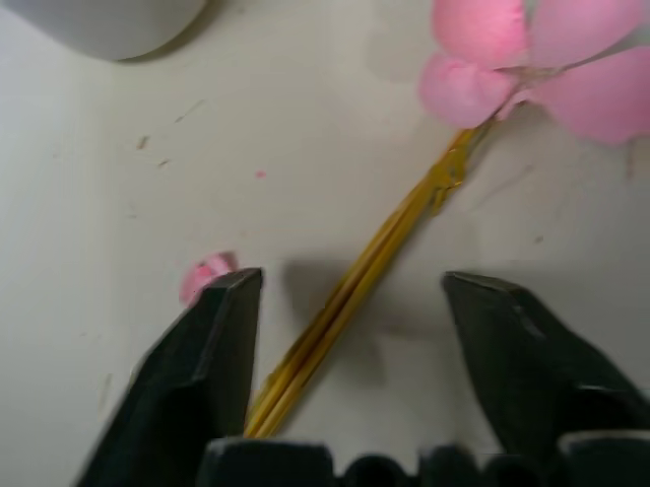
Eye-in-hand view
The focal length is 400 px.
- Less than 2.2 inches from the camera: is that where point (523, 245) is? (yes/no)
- No.
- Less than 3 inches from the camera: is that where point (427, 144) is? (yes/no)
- No.
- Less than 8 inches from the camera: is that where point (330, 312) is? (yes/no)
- Yes.
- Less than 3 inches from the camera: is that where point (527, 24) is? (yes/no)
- No.
